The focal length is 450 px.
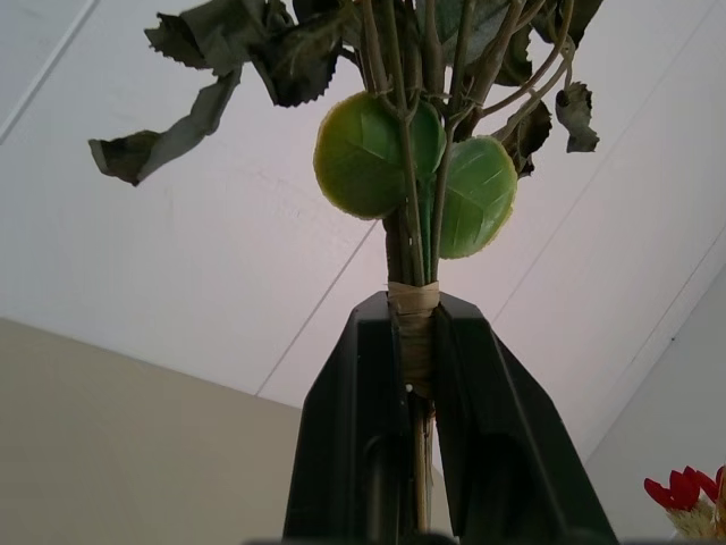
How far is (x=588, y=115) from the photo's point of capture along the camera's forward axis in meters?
0.110

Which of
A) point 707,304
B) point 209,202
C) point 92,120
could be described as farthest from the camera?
point 707,304

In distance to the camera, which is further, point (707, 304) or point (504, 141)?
point (707, 304)

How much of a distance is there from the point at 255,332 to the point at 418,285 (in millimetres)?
562

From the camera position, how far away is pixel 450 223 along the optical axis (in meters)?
0.095

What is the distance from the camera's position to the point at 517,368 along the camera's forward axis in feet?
0.235

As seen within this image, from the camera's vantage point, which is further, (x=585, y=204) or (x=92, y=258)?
(x=585, y=204)

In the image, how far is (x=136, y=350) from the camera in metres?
0.537

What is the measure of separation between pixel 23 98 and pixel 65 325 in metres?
0.231

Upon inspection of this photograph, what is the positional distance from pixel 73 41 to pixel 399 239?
44.0 cm

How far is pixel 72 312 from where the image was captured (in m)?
0.478

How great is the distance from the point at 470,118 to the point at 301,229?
50.8cm

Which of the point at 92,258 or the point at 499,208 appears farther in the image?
the point at 92,258

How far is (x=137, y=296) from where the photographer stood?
0.509 meters

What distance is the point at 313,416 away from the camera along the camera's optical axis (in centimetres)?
6.6

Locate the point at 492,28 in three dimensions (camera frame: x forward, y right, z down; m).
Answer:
(0.093, 0.028, -0.052)

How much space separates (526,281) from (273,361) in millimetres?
447

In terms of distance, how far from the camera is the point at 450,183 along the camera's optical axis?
9.4 cm

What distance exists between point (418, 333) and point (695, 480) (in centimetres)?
19.5

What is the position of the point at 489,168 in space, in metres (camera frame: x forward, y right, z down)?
(0.096, 0.028, -0.023)

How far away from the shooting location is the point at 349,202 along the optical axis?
0.308ft

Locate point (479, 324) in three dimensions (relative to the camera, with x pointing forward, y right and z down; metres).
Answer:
(0.083, 0.022, 0.009)

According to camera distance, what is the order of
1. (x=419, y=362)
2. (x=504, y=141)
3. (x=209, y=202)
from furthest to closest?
(x=209, y=202) > (x=504, y=141) > (x=419, y=362)
